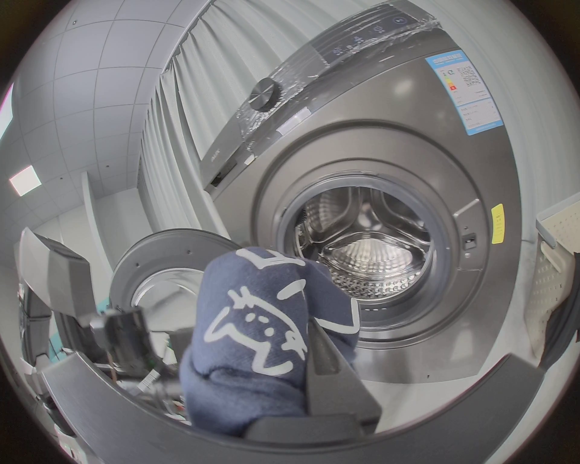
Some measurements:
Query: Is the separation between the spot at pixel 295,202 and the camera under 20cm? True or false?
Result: false
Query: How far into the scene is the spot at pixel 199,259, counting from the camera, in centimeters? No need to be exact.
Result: 31
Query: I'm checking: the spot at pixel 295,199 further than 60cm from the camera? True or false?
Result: false
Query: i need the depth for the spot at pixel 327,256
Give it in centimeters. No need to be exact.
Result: 65
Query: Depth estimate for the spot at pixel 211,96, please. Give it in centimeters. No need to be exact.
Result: 85
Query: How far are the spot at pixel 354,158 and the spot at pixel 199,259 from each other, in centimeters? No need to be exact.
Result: 35
